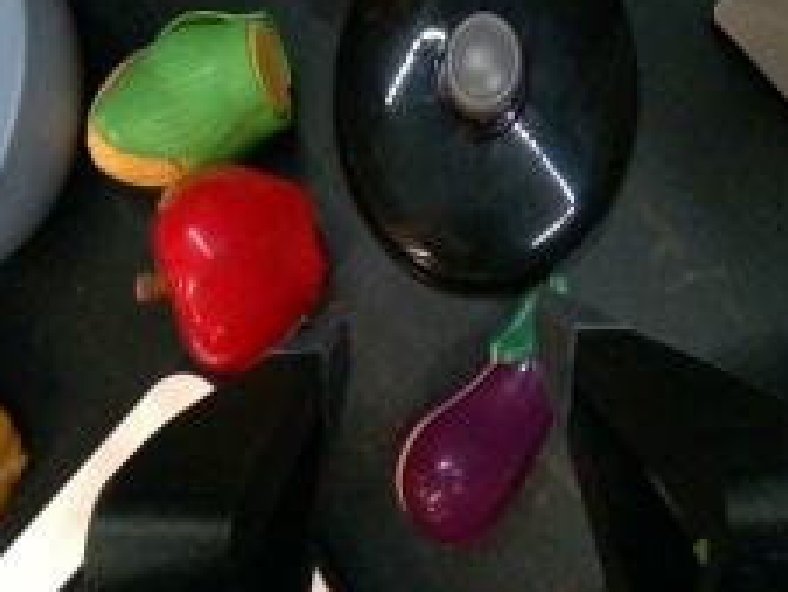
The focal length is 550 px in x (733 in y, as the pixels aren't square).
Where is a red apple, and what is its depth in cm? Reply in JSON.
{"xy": [236, 250], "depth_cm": 18.1}
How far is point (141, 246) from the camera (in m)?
0.230
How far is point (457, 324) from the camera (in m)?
0.216
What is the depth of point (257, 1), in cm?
23.2
